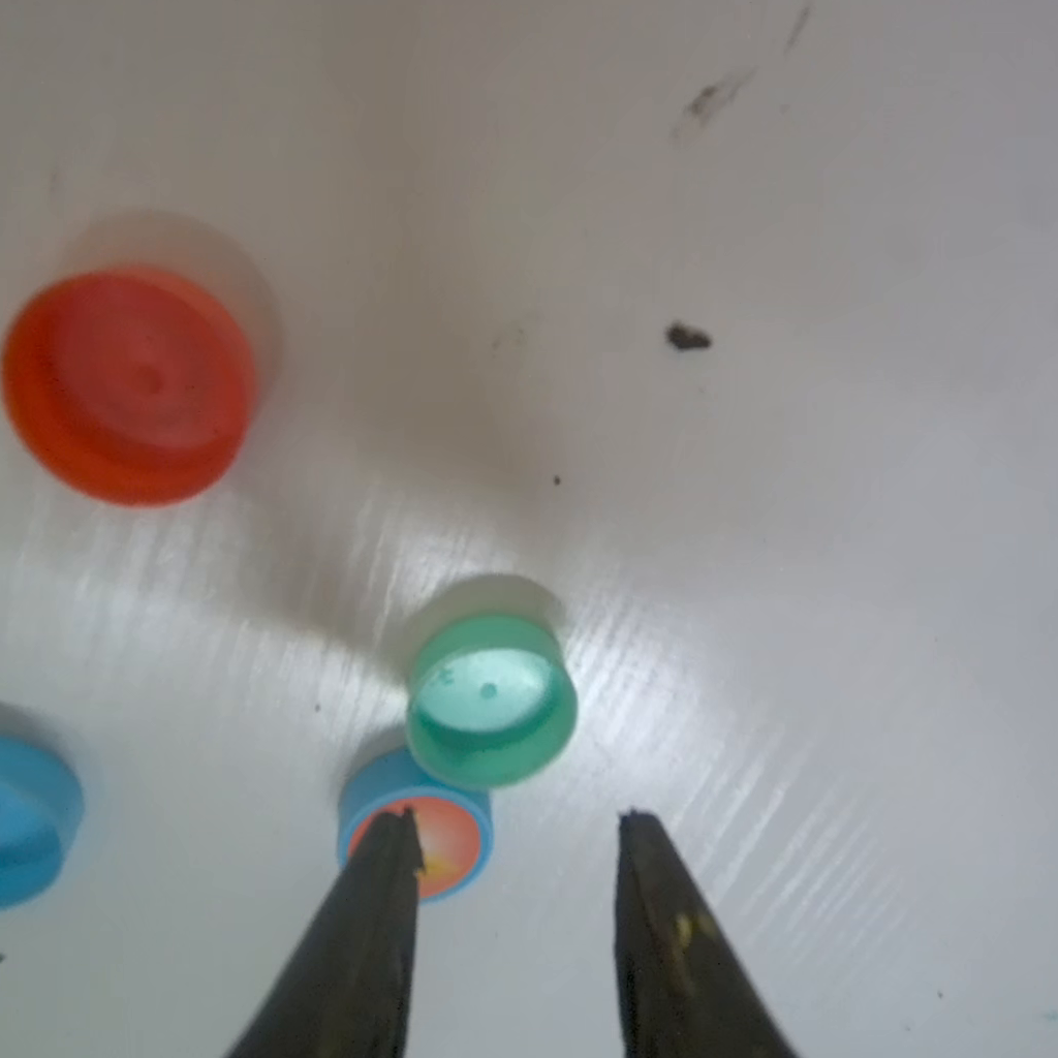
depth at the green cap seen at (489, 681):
10.9cm.
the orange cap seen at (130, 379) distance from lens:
8.4cm.
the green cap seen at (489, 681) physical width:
2.6cm.
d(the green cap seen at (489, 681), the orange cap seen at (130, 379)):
6.5cm.
